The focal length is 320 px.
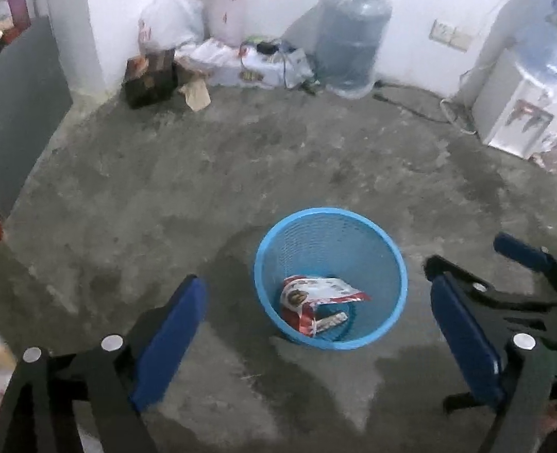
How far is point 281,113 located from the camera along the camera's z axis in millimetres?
1024

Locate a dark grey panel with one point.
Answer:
(3, 134)

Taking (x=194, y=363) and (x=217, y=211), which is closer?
(x=194, y=363)

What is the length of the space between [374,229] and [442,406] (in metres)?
0.46

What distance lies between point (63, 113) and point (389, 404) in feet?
4.48

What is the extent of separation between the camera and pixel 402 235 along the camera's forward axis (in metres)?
0.80

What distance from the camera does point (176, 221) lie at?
0.78 meters

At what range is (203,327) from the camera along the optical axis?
65.4 centimetres

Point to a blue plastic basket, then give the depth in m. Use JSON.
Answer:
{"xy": [266, 274], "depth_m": 0.528}

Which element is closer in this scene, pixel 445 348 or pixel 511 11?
pixel 445 348

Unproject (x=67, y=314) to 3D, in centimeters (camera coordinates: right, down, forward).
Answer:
(-51.6, 22.2, 62.2)

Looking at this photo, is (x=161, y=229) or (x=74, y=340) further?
(x=161, y=229)

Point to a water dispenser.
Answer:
(523,109)

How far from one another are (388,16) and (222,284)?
100.6 cm

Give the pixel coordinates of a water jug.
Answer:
[351,36]

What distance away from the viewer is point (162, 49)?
1006mm

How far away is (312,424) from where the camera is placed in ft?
1.84

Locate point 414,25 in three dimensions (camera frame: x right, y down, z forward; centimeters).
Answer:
(51.9, -79.0, 98.4)

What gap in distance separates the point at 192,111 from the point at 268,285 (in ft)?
2.35

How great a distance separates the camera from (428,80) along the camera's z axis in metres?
1.17

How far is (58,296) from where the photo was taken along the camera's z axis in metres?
0.64
